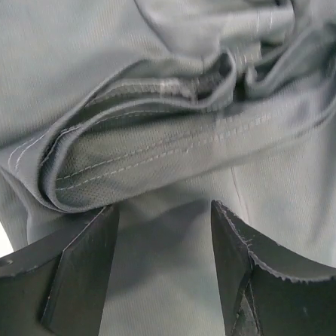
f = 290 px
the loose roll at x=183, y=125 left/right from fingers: Right: 1 cm
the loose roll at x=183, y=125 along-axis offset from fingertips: 2 cm
